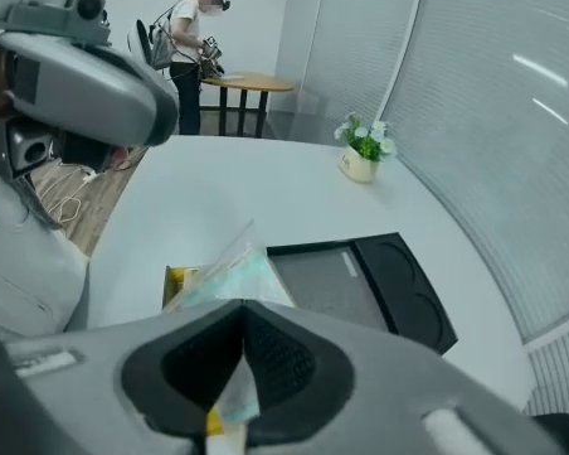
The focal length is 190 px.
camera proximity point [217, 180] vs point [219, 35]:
point [217, 180]
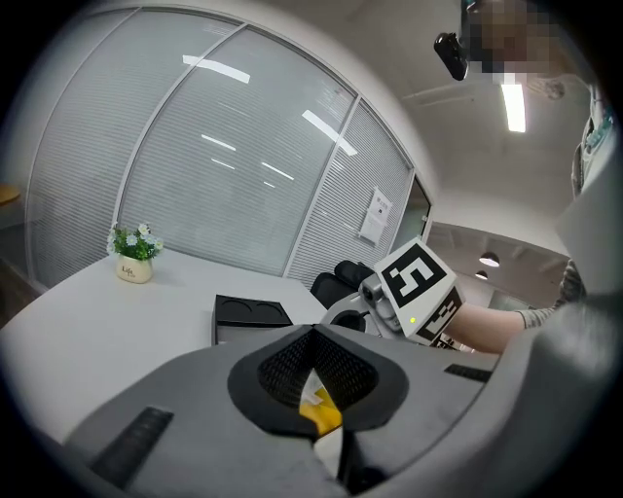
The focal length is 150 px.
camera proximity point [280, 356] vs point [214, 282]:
point [280, 356]
